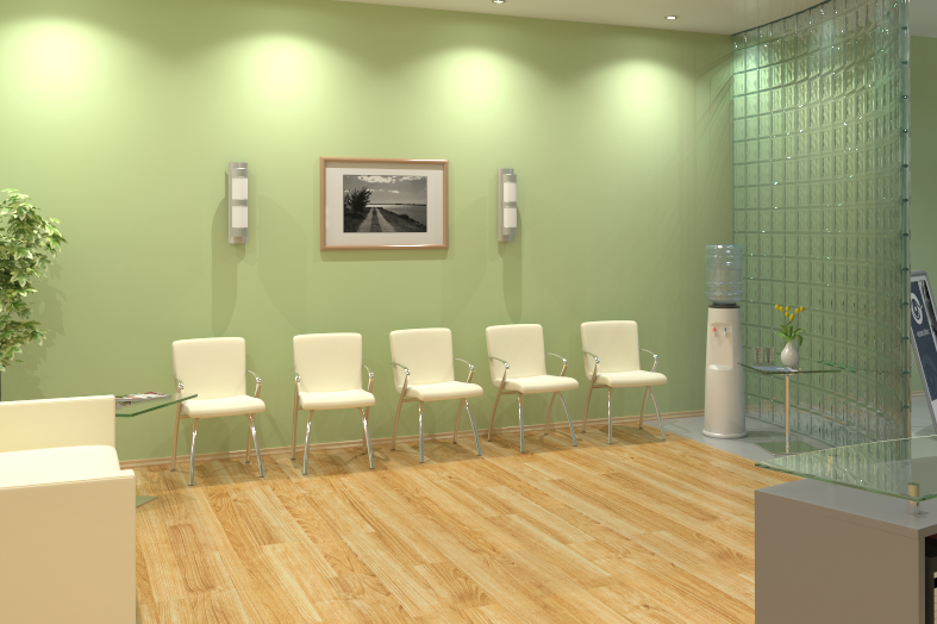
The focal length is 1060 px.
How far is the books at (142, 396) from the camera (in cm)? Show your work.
Opposite edges: (115, 400), (167, 393)
True size ≈ 31.9 cm
Apparent size = sqrt((167 - 115)^2 + (400 - 393)^2) = 52 px
Distance from the camera = focal length * true size / apparent size = 1060 * 31.9 / 52 = 650.3 cm
